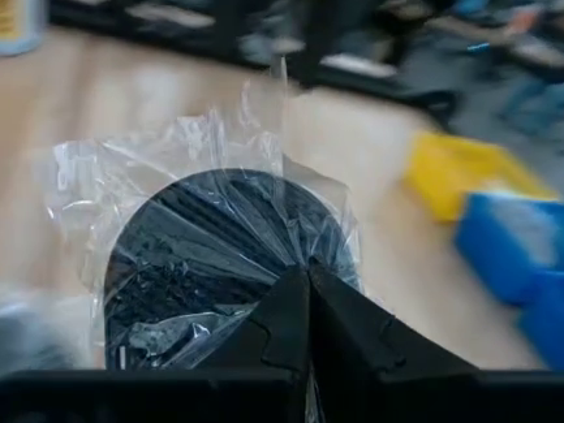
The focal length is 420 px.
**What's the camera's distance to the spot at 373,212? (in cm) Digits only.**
46.0

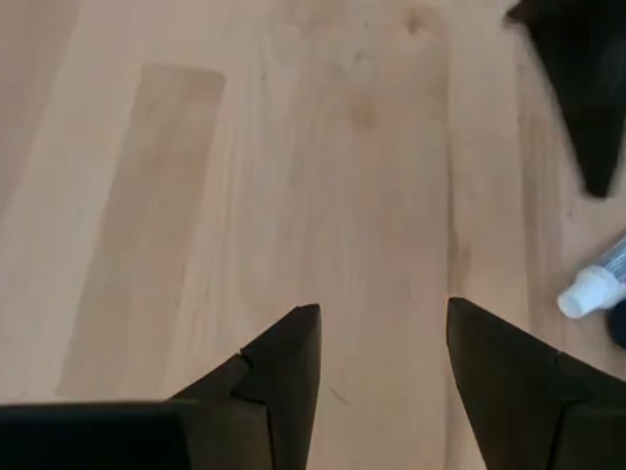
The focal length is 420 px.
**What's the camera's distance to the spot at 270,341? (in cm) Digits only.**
8.1

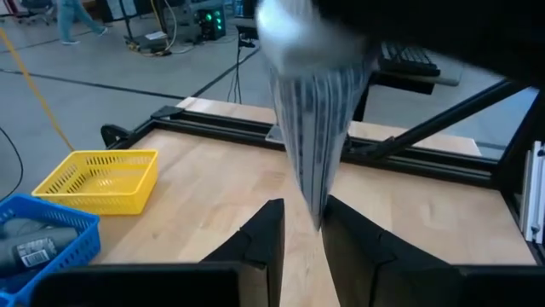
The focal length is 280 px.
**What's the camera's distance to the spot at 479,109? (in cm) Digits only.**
41.4

